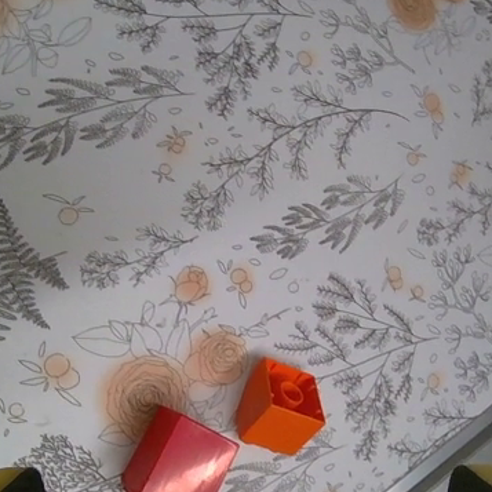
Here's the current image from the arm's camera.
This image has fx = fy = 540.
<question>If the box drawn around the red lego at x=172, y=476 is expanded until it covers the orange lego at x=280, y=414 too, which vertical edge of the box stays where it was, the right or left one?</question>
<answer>left</answer>
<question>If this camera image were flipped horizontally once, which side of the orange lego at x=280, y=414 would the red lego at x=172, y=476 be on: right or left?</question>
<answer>right</answer>
